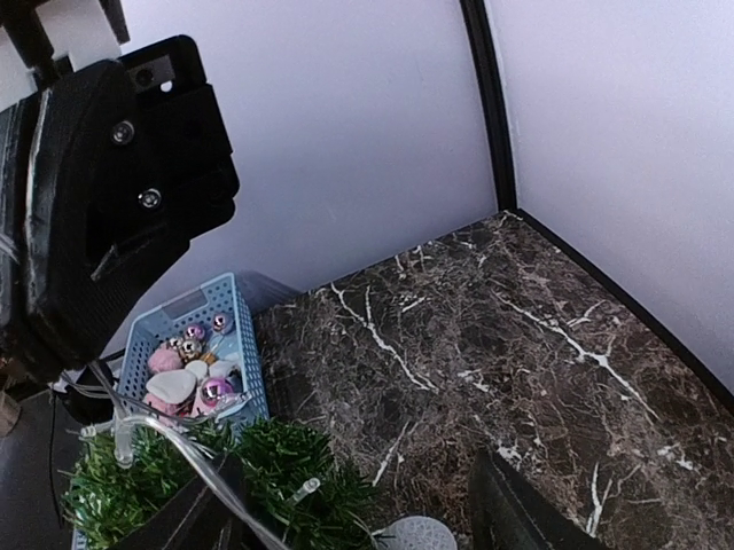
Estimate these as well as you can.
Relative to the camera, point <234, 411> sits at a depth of 39.7 cm.
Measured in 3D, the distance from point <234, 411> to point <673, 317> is 54.3 cm.
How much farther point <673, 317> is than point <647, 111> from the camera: 6.5 cm.
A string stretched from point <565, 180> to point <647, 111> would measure 21.2 cm.
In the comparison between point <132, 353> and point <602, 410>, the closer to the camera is point <602, 410>.
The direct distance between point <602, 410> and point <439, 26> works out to 58.4 cm.
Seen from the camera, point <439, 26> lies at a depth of 52.9 cm.
